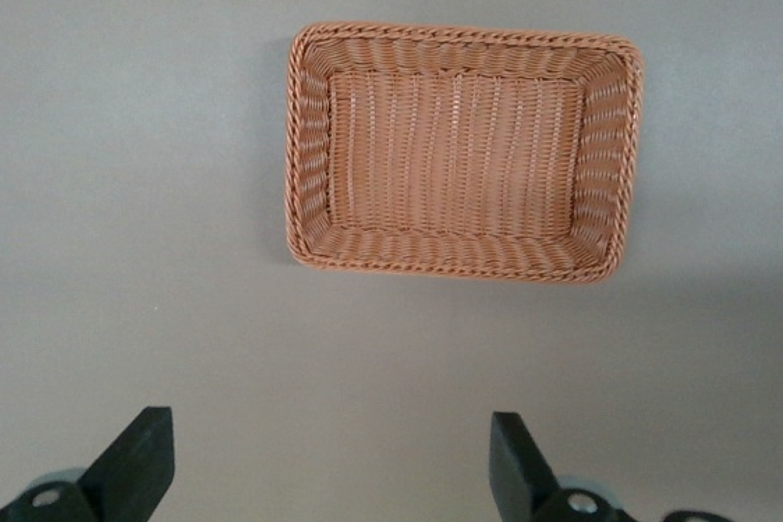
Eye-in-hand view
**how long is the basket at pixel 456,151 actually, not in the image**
I'd put the basket at pixel 456,151 at 0.343 m.

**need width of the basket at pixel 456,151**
0.244 m

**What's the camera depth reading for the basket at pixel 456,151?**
Depth: 0.594 m.

